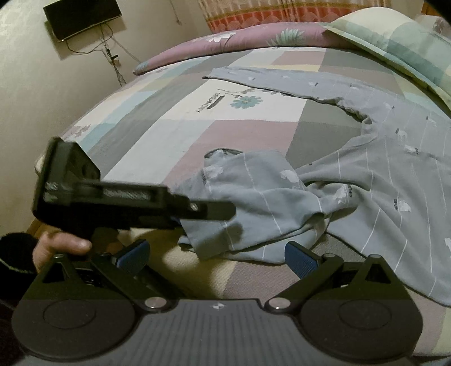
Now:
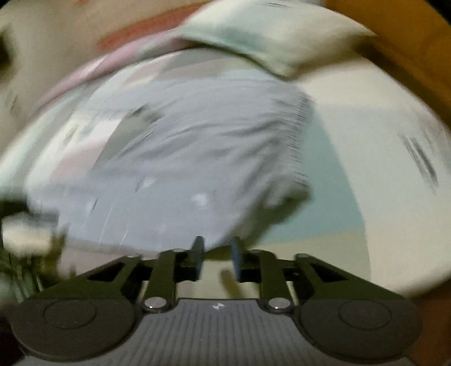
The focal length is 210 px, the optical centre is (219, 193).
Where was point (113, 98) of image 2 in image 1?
[266, 76]
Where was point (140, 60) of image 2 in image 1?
[280, 45]
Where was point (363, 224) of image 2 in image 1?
out of view
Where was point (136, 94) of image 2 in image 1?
[302, 80]
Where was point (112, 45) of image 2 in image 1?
[226, 26]
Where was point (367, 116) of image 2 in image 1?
out of view
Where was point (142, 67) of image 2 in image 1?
[284, 53]
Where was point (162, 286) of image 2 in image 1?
on the gripper
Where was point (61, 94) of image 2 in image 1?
[177, 59]
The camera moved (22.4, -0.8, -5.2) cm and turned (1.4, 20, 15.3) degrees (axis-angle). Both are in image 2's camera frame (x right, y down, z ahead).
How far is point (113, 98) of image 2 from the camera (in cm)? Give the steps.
Match in image 1: (266, 76)
Lens distortion: too large to triangulate
Estimated depth ≈ 62.2 cm
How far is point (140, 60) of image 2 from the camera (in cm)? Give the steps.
Match in image 1: (280, 45)
Lens distortion: too large to triangulate
Estimated depth ≈ 86.0 cm
